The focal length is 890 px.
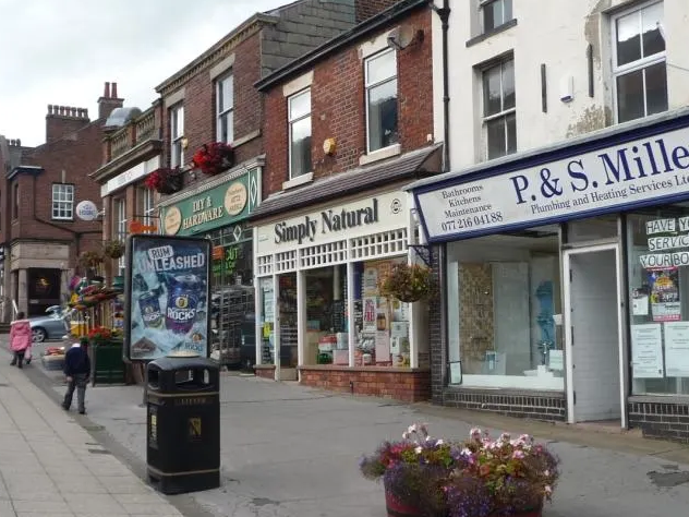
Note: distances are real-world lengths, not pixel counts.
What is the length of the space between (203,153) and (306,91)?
4410mm

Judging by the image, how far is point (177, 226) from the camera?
24.3 metres

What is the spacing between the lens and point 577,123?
38.9 feet

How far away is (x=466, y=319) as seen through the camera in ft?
46.0

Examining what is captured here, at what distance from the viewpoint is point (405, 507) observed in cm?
691

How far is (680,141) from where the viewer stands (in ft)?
33.3

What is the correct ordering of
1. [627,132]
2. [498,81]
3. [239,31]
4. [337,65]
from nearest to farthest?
[627,132]
[498,81]
[337,65]
[239,31]

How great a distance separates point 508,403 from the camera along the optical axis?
12.8 metres

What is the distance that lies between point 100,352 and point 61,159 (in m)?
30.3

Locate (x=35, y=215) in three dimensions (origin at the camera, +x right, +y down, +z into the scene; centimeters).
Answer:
(-1555, -216, 4485)

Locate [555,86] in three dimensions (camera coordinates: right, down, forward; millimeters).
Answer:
(2868, -2335, 12271)

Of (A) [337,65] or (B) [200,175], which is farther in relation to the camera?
(B) [200,175]

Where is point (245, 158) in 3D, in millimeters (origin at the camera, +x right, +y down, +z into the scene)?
(-2288, -2307, 20742)

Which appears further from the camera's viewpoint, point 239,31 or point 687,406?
point 239,31

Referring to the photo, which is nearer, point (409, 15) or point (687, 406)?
point (687, 406)

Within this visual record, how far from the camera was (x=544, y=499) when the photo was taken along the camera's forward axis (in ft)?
21.1

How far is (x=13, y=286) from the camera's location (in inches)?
1801

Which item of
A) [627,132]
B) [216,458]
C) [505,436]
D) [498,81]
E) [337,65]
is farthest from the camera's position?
[337,65]

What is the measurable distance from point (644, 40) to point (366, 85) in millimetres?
6045

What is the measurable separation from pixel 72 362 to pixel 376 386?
5.03 meters

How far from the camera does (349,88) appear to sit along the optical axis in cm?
1660

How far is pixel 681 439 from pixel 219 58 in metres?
15.5

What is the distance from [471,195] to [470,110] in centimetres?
141
